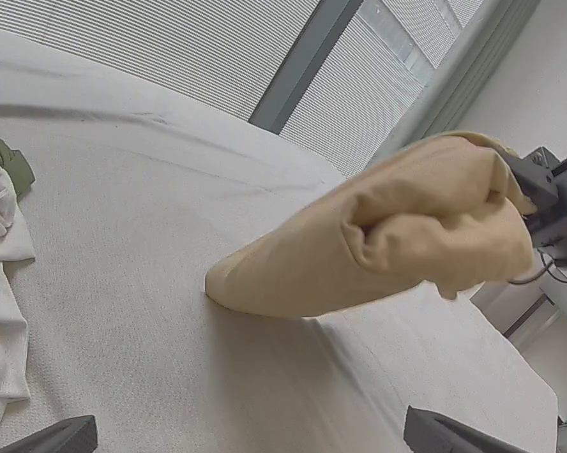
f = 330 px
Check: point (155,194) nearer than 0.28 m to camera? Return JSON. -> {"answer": false}
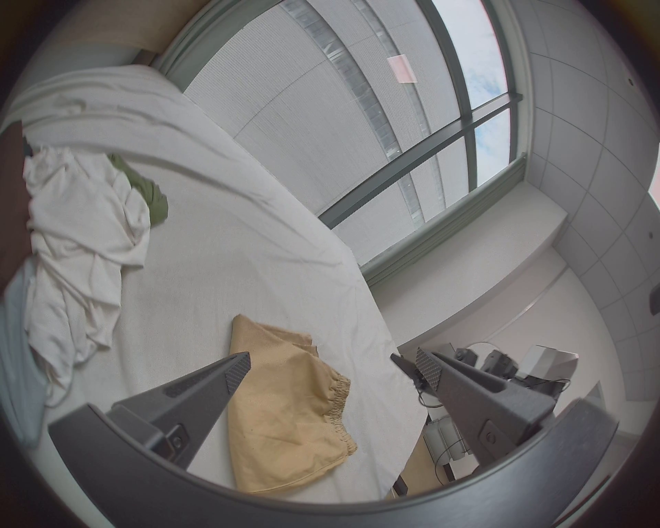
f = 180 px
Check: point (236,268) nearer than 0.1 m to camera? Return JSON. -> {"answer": false}
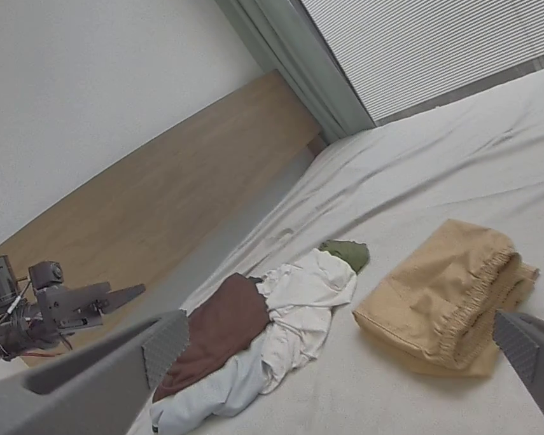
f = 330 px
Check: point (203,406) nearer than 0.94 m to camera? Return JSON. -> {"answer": true}
